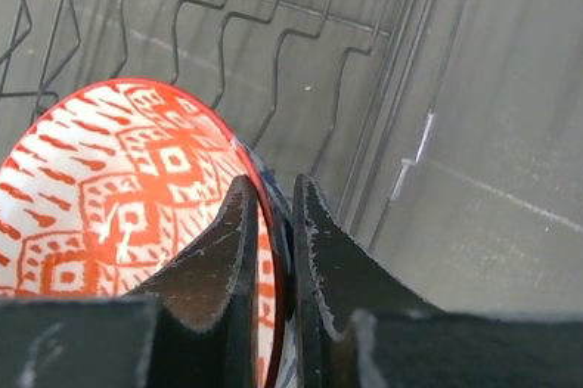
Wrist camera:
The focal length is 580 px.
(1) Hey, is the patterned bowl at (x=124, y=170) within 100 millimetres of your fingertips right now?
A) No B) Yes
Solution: B)
